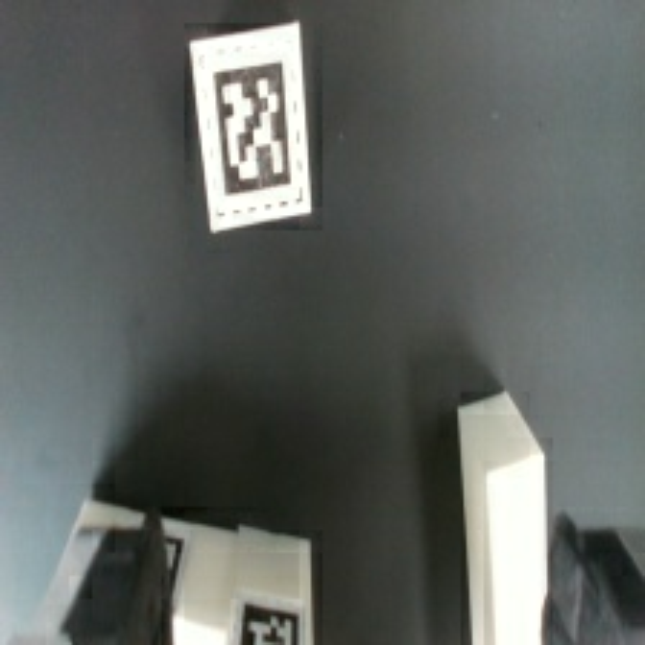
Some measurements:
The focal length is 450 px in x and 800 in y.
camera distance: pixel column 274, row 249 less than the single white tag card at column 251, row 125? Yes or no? No
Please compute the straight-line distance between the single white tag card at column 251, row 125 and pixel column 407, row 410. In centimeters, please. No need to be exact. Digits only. 9
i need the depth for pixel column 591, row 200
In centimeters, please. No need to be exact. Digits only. 17
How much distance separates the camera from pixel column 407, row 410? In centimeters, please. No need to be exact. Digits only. 19
